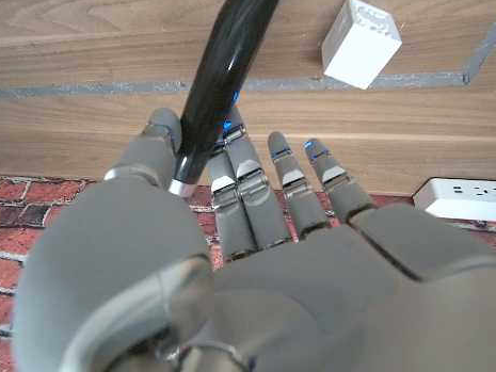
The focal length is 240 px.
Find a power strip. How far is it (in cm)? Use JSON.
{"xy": [469, 196], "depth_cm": 43.5}
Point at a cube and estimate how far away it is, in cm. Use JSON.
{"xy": [361, 38], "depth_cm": 23.2}
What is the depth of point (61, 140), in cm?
51.7
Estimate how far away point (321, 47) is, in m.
0.29
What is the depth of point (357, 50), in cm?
24.1
